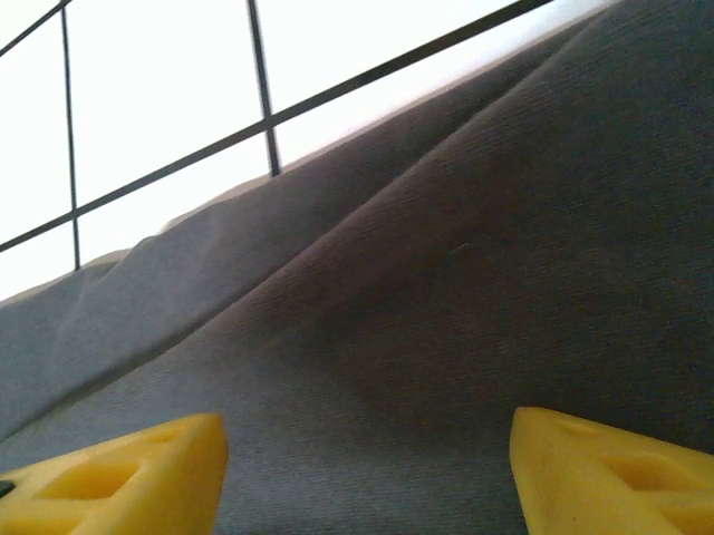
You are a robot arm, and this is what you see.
Query: Find the distance between the surface at <511, 321> and the surface at <118, 464>. (Unit: meters)
Result: 0.079 metres
Query: Hey, which is nearer the camera, the surface at <42, 221> or the surface at <146, 466>?
Result: The surface at <146, 466>
Query: depth from camera for the surface at <675, 109>
(Unit: meters)
Result: 0.084 metres
Query: How far away from the viewer does the surface at <407, 78> sit (meters)?
Result: 0.117 metres
